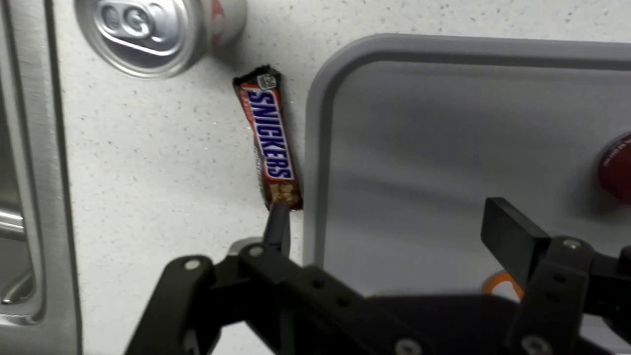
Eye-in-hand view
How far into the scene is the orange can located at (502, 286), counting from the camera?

34.7 cm

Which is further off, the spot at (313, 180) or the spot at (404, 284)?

The spot at (404, 284)

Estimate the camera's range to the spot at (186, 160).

31.2 cm

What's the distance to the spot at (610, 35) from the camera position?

25.2 cm

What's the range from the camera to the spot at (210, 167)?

31.4 cm

